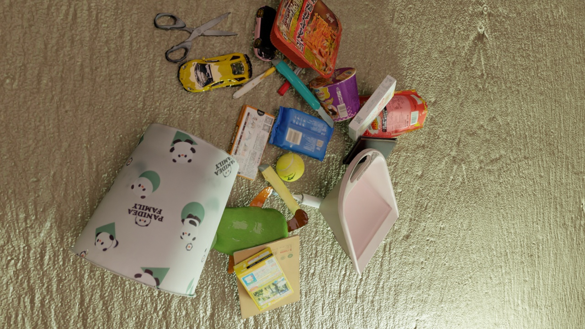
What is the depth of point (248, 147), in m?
0.911
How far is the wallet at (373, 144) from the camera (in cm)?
106.4
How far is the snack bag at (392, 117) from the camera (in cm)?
108.8
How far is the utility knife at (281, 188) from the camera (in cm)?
95.5
